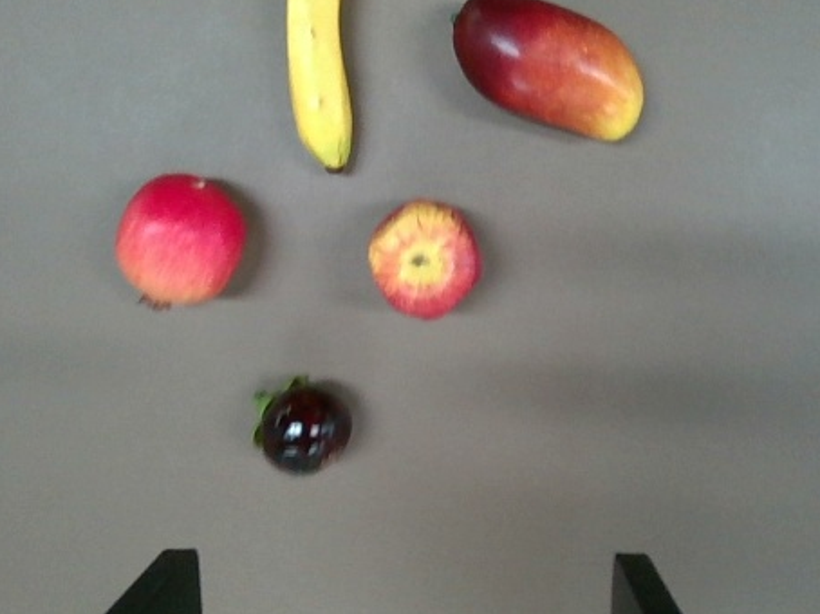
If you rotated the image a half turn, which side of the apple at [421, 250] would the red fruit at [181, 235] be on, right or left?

right

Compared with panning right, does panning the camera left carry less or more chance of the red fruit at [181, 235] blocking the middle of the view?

more

